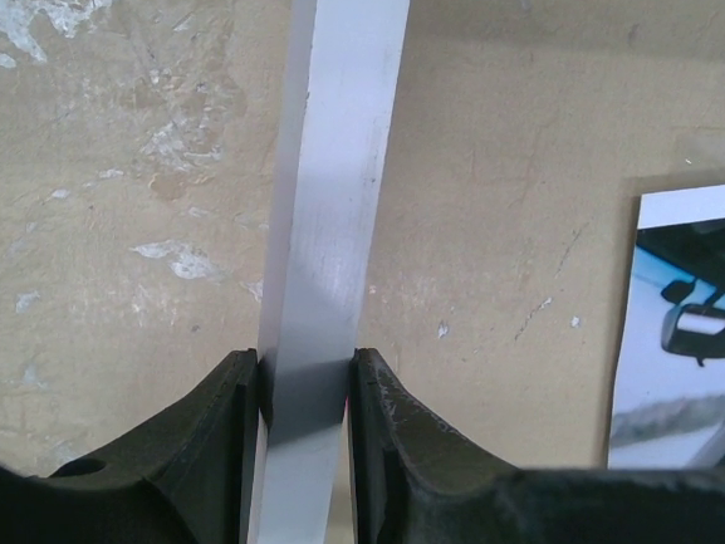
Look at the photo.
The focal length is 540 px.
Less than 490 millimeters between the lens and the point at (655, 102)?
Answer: yes
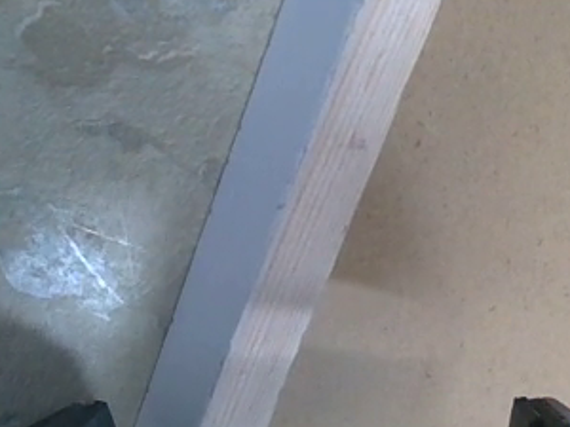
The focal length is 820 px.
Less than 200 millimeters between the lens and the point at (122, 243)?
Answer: yes
